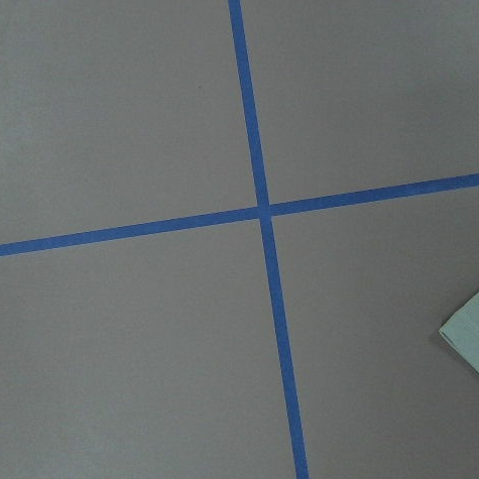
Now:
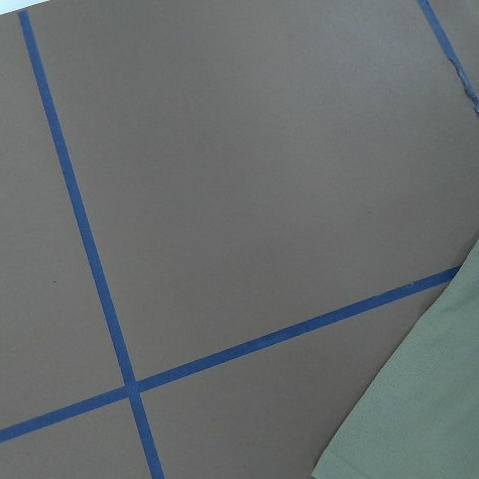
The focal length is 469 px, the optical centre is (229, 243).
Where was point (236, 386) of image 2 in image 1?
[373, 229]
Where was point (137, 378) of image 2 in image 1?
[270, 202]
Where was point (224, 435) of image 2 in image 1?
[351, 274]
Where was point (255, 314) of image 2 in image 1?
[409, 158]
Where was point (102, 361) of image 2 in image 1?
[238, 178]
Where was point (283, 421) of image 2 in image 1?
[417, 272]
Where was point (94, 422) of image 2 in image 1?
[222, 235]
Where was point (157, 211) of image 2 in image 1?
[320, 29]
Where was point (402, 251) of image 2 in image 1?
out of view
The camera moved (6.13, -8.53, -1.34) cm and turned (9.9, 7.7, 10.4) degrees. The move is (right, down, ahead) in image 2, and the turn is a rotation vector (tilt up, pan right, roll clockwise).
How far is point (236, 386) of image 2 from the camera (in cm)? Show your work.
Match in image 1: (373, 229)
Lens distortion: small
With the camera's turn undone = (373, 229) rotated by (-9.9, -7.7, -10.4) degrees = (310, 290)
Parallax in y = 290 - 386 = -96 px
Pixels from centre = 290 - 243 = 47 px
Depth = (focal length × move down - pixels from centre × move ahead) / parallax = (469 × (-8.53) - 47 × (-1.34)) / (-96) = (-4000.57 - (-62.98)) / (-96) = -3937.59 / (-96) = 41.0 cm
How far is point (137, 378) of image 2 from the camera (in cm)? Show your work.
Match in image 1: (270, 202)
Lens distortion: small
With the camera's turn undone = (270, 202) rotated by (-9.9, -7.7, -10.4) degrees = (206, 282)
Parallax in y = 282 - 378 = -96 px
Pixels from centre = 282 - 243 = 39 px
Depth = (focal length × move down - pixels from centre × move ahead) / parallax = (469 × (-8.53) - 39 × (-1.34)) / (-96) = (-4000.57 - (-52.26)) / (-96) = -3948.31 / (-96) = 41.1 cm
